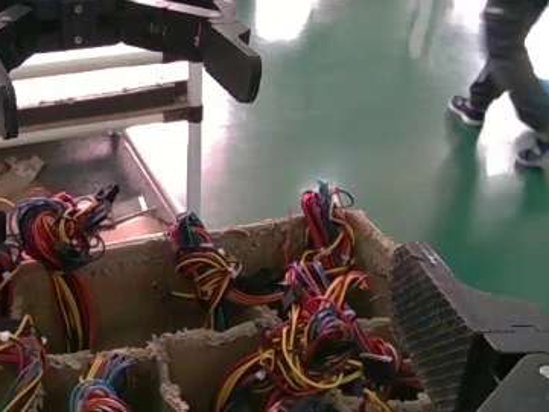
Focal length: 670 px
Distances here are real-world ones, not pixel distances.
**Question:** Between the spot at pixel (x=61, y=66) and the spot at pixel (x=537, y=174), what's the distance?
**Answer:** 1879mm

**Question:** I want the depth gap: how far behind the spot at pixel (x=294, y=397) is the spot at pixel (x=61, y=66)?
**Answer:** 704mm

**Question:** Which has more distance from the camera: the spot at pixel (x=131, y=26) or the spot at pixel (x=41, y=242)?
**Answer:** The spot at pixel (x=41, y=242)

**Question:** Say which is nearer to the lens: the spot at pixel (x=537, y=174) or the spot at pixel (x=349, y=374).
**Answer:** The spot at pixel (x=349, y=374)

